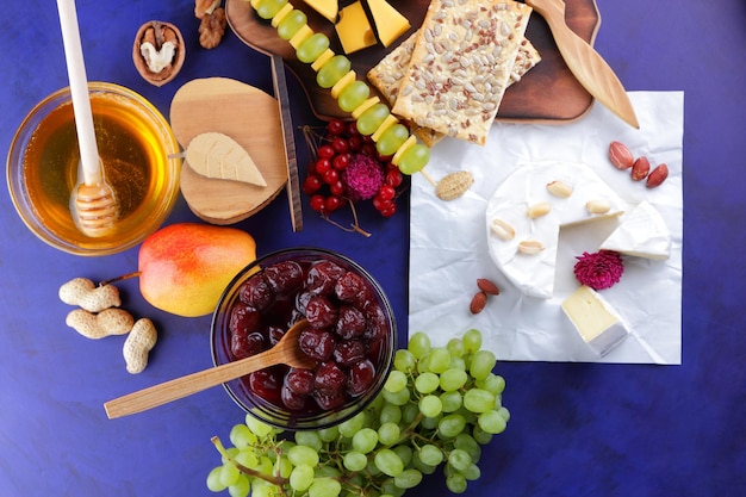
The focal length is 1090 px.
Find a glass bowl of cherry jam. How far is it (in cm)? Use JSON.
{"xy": [325, 339], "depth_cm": 71.8}
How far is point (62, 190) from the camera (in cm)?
84.3
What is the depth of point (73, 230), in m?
0.84
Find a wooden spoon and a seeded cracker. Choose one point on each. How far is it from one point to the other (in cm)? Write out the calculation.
Wooden spoon: pixel (213, 377), depth ≈ 72.1 cm
Seeded cracker: pixel (402, 60), depth ≈ 86.0 cm
Offset across the image ≈ 26.6 cm
Depth offset = 86.0 - 72.1 = 13.9 cm
Straight-line distance = sqrt(offset across the image^2 + depth offset^2) = sqrt(26.6^2 + 13.9^2) = 30.0 cm
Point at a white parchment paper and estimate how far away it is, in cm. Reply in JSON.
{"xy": [533, 316], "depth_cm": 87.5}
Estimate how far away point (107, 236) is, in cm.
83.5
